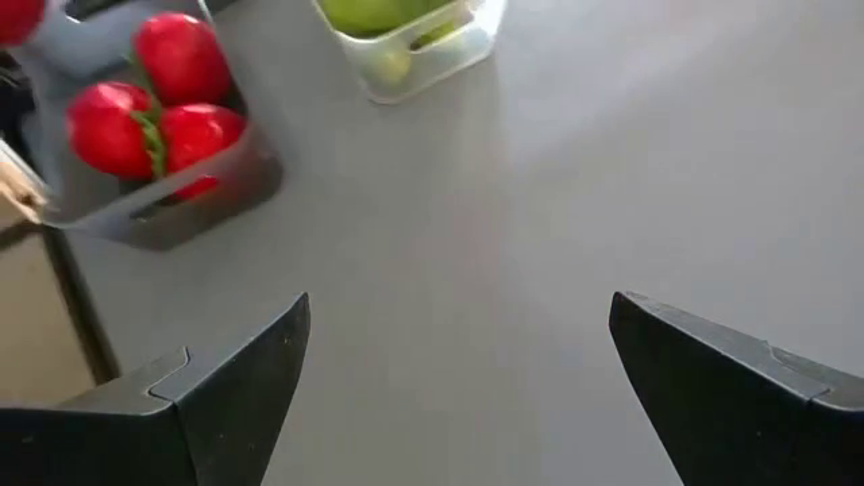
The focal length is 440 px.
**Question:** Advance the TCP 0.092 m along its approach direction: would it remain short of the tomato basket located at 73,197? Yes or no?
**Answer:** Yes.

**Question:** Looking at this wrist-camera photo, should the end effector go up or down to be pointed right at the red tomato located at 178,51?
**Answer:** Up.

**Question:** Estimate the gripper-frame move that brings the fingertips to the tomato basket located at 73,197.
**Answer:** Left: 0.275 m / down: 0.024 m / forward: 0.213 m.

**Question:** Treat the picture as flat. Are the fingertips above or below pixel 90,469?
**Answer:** Above.

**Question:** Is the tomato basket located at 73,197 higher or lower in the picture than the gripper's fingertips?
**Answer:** Higher.

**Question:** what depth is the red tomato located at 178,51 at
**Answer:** 0.314 m.

